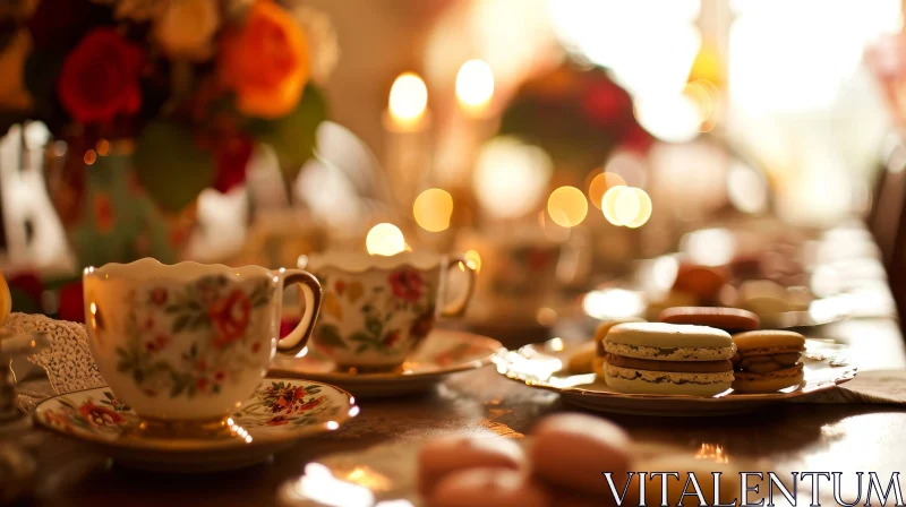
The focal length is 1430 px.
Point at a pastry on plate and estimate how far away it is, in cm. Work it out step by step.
Location: (668, 359)
Opposite edges: (605, 357), (732, 363)
Size in the image = √((732 − 605)² + (363 − 357)²) = 127 px
Real size ≈ 5.8 cm
Depth = focal length × real size / size in the image = 1430 × 5.8 / 127 = 65.3 cm
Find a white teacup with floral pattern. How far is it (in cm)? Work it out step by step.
Location: (189, 333)
Opposite edges: (90, 340), (314, 321)
Size in the image = √((314 − 90)² + (340 − 321)²) = 225 px
Real size ≈ 9.3 cm
Depth = focal length × real size / size in the image = 1430 × 9.3 / 225 = 59.1 cm
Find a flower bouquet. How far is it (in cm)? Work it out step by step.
Location: (574, 117)
Opposite edges: (509, 105), (649, 135)
Size in the image = √((649 − 509)² + (135 − 105)²) = 143 px
Real size ≈ 16.9 cm
Depth = focal length × real size / size in the image = 1430 × 16.9 / 143 = 169.0 cm
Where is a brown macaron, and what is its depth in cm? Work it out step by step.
Location: (464, 457)
Opposite edges: (418, 465), (521, 448)
Size in the image = √((521 − 418)² + (465 − 448)²) = 104 px
Real size ≈ 3.8 cm
Depth = focal length × real size / size in the image = 1430 × 3.8 / 104 = 52.2 cm
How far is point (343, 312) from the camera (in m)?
0.741
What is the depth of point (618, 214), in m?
1.888
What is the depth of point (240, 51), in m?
0.906
